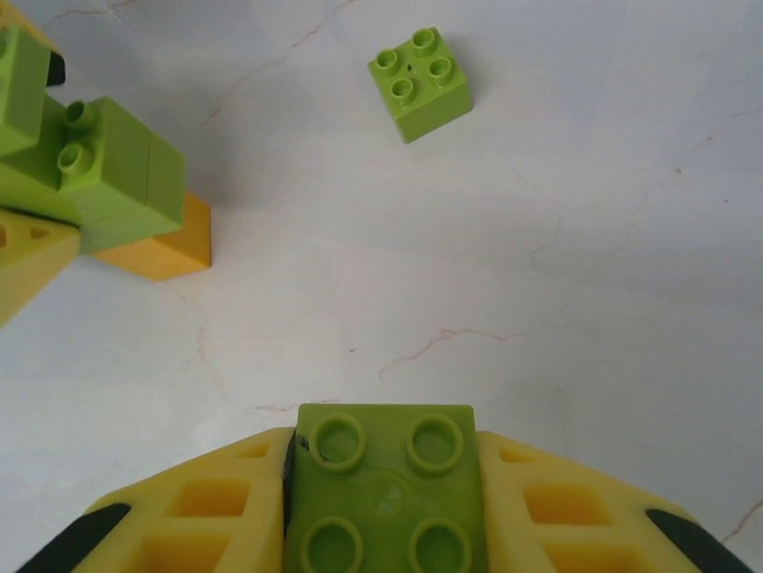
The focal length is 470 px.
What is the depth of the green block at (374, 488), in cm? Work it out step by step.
Physical size: about 2.9 cm
Endpoints: (292, 488), (481, 488)
Size in pixels = 481 - 292 = 189 px
Distance = focal length * physical size / size in pixels = 470 * 2.9 / 189 = 7.2 cm
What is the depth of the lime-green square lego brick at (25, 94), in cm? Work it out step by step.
Physical size: about 3.1 cm
Endpoints: (25, 32), (25, 148)
Size in pixels = 148 - 32 = 116 px
Distance = focal length * physical size / size in pixels = 470 * 3.1 / 116 = 12.6 cm
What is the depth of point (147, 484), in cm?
7.0
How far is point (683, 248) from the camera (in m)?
0.16
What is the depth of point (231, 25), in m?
0.25
